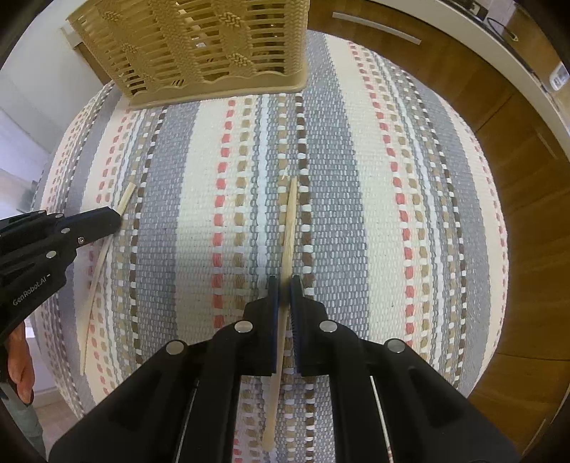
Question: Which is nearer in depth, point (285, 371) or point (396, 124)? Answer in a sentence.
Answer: Between point (396, 124) and point (285, 371), the nearer to the camera turns out to be point (285, 371).

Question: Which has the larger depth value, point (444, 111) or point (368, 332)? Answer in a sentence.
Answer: Between point (368, 332) and point (444, 111), the one that lies farther from the camera is point (444, 111).

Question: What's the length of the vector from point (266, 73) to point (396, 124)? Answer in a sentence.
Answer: Point (266, 73) and point (396, 124) are 115 millimetres apart.

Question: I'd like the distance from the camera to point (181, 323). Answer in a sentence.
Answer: Measured from the camera, point (181, 323) is 124 millimetres away.

